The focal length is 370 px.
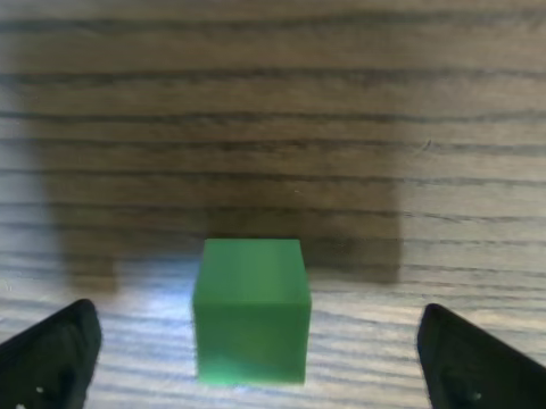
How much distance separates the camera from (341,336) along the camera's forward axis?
0.392 feet

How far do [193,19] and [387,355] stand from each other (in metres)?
0.11

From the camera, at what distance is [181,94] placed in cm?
8.7

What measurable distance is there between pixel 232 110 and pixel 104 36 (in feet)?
0.11

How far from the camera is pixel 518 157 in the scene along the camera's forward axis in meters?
0.10

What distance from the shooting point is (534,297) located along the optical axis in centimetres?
11.8

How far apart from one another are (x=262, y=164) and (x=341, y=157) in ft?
0.07

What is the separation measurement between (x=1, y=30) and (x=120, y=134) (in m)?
0.03

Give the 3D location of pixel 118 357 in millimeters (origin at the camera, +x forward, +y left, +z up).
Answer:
(118, 50, -50)

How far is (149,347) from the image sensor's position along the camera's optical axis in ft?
0.38

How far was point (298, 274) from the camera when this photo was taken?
0.09m

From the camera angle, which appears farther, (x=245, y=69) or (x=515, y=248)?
(x=515, y=248)

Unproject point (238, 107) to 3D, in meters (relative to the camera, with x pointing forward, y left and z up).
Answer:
(0.089, 0.008, 0.023)

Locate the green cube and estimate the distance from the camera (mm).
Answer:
(249, 309), 81 mm

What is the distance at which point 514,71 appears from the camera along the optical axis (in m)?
0.09

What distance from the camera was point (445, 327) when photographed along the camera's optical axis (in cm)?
9.7

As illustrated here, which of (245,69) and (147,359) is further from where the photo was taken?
(147,359)
